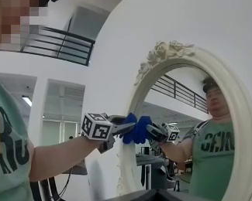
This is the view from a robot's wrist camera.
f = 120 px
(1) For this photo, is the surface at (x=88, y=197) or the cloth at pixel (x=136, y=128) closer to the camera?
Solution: The cloth at pixel (x=136, y=128), I think.
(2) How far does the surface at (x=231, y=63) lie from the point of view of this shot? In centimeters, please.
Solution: The depth is 21.0cm.
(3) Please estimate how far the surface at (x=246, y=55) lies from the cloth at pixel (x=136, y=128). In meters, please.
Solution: Somewhere around 0.448m.
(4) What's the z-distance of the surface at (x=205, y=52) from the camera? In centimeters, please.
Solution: I'd say 26.0cm.
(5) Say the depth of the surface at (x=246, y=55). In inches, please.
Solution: Roughly 7.1in from the viewpoint.
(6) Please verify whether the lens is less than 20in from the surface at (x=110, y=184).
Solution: No
